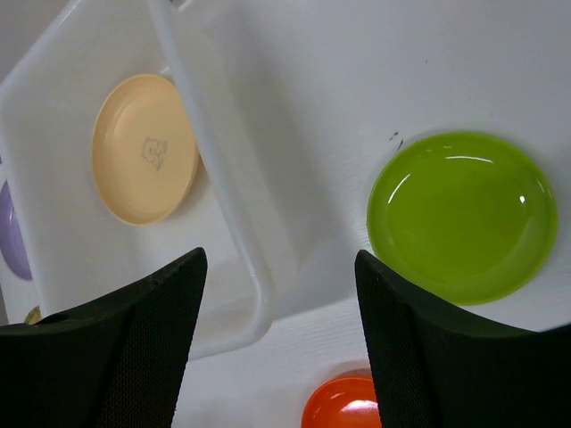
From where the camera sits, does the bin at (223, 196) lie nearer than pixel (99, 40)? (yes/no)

yes

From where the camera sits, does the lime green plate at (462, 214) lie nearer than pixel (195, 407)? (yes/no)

yes

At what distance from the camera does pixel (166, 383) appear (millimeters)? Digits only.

103

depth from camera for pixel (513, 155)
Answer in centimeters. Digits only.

28.6

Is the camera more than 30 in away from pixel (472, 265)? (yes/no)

no

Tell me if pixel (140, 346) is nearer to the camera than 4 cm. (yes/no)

no

